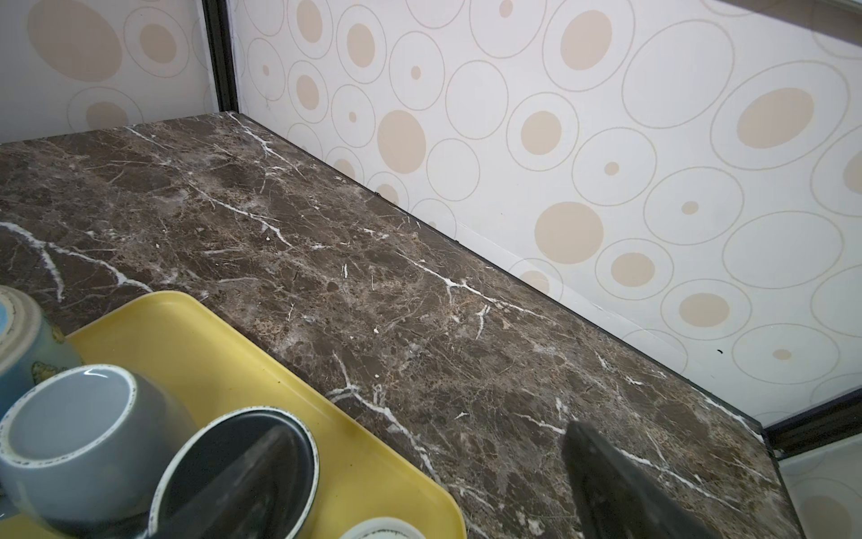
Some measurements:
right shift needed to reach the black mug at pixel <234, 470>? no
